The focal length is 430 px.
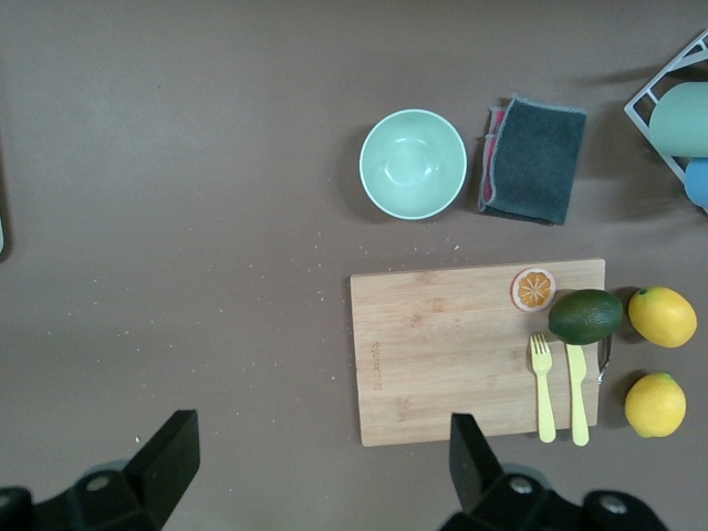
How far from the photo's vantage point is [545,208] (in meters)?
0.516

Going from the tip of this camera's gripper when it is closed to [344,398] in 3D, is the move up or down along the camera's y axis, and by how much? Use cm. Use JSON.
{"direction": "down", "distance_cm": 12.0}

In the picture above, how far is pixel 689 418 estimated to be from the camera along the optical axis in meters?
0.610

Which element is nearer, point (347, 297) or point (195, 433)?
point (195, 433)

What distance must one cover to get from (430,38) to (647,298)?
0.419 m

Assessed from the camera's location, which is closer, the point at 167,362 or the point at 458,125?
the point at 458,125

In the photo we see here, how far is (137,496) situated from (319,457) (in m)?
0.532

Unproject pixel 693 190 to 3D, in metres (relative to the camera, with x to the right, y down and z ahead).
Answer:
(0.387, -0.088, 0.488)

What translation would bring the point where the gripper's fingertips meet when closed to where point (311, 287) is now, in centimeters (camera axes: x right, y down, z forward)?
(-4.8, -3.4, 39.1)

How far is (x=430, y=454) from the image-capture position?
605 mm

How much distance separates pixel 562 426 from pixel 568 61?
18.79 inches

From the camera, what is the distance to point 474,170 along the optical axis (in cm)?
53.4

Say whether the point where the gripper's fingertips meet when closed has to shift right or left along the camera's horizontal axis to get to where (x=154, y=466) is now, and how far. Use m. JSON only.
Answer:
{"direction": "left", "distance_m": 0.045}

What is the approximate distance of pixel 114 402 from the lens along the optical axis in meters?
0.574

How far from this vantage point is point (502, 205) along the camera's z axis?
0.500 meters

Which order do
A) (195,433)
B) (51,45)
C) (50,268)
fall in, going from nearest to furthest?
(195,433), (51,45), (50,268)

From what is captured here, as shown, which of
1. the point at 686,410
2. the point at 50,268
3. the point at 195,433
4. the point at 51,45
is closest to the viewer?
the point at 195,433

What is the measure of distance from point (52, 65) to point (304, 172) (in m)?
0.315

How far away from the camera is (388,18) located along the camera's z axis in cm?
49.9

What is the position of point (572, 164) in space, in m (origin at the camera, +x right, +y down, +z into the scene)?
(0.264, -0.126, 0.521)

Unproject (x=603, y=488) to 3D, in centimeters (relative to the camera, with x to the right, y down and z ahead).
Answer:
(36.5, 32.7, 62.6)

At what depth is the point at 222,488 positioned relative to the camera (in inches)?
23.79

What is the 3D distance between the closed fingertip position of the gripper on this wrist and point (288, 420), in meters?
0.458

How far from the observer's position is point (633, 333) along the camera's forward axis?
1.913ft

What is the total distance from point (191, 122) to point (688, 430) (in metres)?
0.800

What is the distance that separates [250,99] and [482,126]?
0.931 ft

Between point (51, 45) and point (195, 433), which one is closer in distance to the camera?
point (195, 433)
